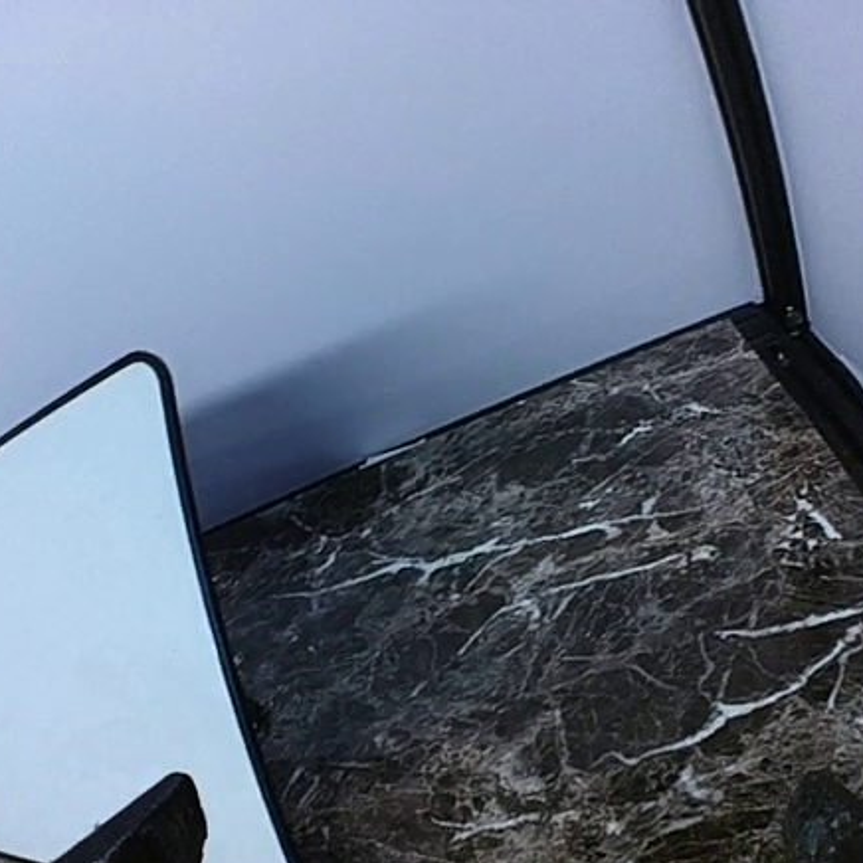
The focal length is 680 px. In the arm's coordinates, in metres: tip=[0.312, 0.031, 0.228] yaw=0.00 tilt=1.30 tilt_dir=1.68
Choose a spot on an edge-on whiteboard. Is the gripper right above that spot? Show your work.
Edge-on whiteboard: at (64, 648)
Spot straight below the gripper: below the image
Error right in the image ~ -0.307 m
Error up in the image ~ 0.145 m
Image right, in the arm's axes = (cos(yaw), sin(yaw)) = (cos(0.00), sin(0.00)) = (1.000, 0.000)
Image up, in the arm's axes = (-sin(yaw), cos(yaw)) = (0.000, 1.000)
Move = error right * image right + error up * image up = -0.307 * (1.000, 0.000) + 0.145 * (0.000, 1.000) = (-0.307, 0.145) m
Target = tip + move = (0.312, 0.031) + (-0.307, 0.145) = (0.005, 0.176) m
Distance to move = sqrt((-0.307)**2 + 0.145**2) = 0.340 m
Lined up (within 0.02 m)? 0.340 >= 0.02, so no
